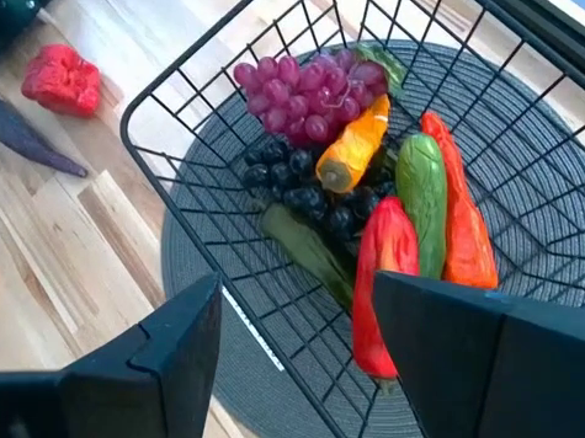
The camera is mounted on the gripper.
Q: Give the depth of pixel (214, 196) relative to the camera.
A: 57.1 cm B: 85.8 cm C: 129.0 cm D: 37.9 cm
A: D
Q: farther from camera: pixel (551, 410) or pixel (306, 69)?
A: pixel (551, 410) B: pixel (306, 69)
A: B
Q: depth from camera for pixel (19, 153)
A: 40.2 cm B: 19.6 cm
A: A
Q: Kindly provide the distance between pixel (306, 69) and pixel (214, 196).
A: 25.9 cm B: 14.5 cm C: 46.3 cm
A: B
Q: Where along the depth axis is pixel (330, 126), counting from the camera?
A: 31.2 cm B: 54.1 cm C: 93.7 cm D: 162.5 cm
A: A
